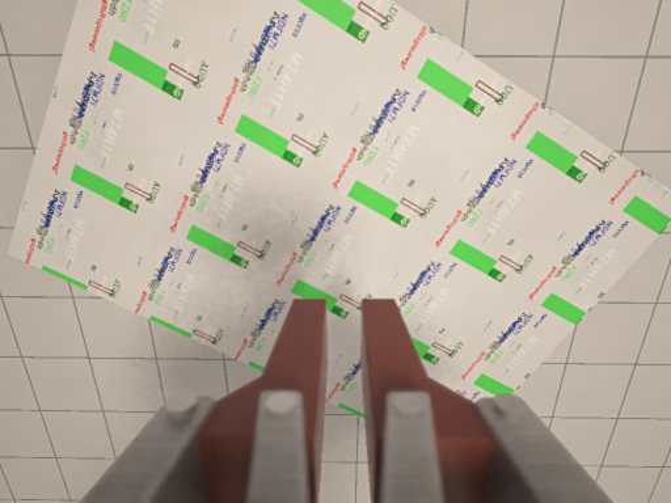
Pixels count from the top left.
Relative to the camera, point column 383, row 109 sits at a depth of 5.8 inches.
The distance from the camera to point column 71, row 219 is 6.5 inches.
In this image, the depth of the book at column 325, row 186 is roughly 6.2 inches.
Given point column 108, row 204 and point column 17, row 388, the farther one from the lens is point column 17, row 388.
